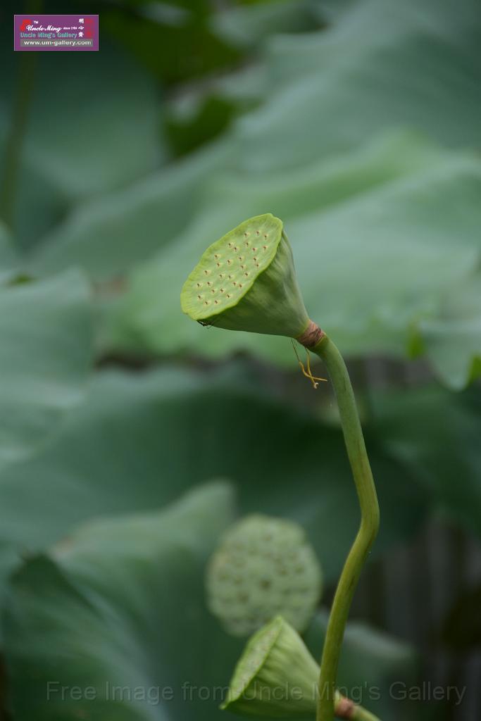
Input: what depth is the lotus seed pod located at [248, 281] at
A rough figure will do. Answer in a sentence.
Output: Along the camera's viewing axis, the lotus seed pod located at [248, 281] is 747 mm out.
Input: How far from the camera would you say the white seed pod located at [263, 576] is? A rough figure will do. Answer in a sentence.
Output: Seen from the camera, the white seed pod located at [263, 576] lies at a depth of 1074 mm.
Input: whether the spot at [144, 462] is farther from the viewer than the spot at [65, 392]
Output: Yes
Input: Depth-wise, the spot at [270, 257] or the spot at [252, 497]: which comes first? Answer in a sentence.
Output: Of the spot at [270, 257] and the spot at [252, 497], the shallower in depth is the spot at [270, 257].
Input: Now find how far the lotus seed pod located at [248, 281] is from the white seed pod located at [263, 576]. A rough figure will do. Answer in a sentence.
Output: The actual distance between the white seed pod located at [263, 576] and the lotus seed pod located at [248, 281] is close to 403 mm.
